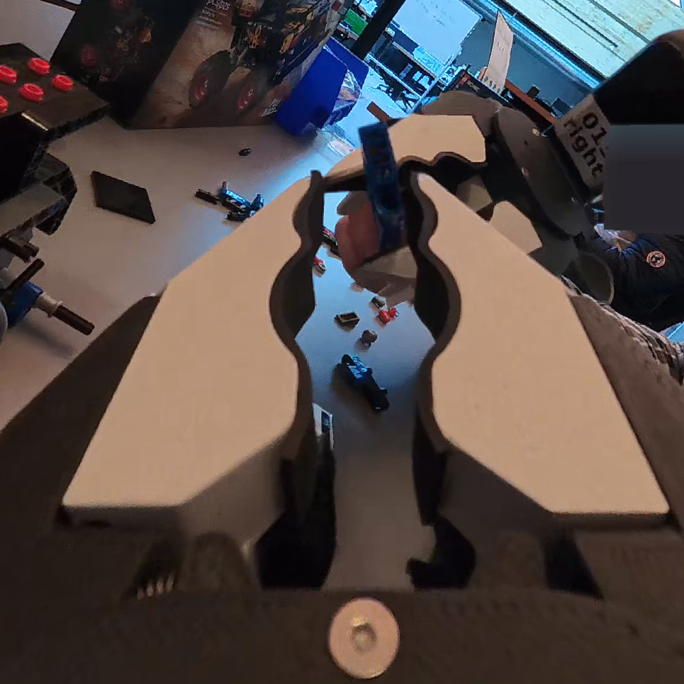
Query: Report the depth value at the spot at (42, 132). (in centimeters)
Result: 15.0
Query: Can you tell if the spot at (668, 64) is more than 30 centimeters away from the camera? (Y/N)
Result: N
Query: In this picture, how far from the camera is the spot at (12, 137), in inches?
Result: 6.0
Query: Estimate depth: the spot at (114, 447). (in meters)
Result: 0.074
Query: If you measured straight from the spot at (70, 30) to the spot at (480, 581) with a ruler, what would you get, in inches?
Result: 16.8
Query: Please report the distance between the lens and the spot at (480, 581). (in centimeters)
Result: 6.1
